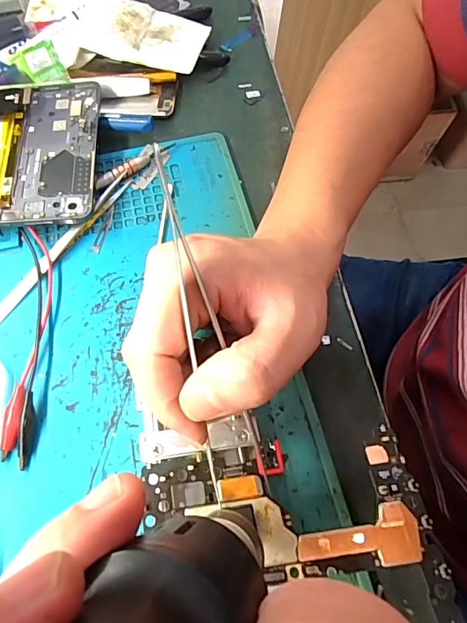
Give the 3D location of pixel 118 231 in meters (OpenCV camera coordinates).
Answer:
(-0.081, -0.057, 0.279)

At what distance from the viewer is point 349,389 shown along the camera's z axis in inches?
10.01

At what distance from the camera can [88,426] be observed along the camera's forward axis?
23.4 cm

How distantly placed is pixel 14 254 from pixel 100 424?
0.130m

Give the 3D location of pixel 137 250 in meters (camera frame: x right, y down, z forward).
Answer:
(-0.066, -0.042, 0.274)

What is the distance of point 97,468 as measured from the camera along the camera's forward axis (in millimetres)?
226

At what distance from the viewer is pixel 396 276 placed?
1.755 ft

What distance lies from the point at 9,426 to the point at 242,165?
0.759 ft

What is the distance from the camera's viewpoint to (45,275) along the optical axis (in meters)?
0.260

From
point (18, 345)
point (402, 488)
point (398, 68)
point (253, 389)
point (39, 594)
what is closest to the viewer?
point (39, 594)

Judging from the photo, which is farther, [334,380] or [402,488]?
[334,380]

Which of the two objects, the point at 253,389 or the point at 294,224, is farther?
the point at 294,224

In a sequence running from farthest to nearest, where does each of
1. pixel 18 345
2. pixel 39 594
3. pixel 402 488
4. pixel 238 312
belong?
pixel 18 345 → pixel 402 488 → pixel 238 312 → pixel 39 594

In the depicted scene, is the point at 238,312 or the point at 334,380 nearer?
the point at 238,312

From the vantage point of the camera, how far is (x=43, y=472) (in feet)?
0.734

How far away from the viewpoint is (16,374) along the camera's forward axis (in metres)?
0.241

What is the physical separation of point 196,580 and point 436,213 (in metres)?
1.289

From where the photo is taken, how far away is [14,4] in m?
0.354

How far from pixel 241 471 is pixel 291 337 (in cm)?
7.9

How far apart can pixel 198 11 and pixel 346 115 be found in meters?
0.206

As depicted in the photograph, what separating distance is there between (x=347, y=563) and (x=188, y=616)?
0.144 metres

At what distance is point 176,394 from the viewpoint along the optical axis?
163mm

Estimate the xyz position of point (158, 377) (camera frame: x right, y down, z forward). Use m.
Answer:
(-0.030, 0.024, 0.160)
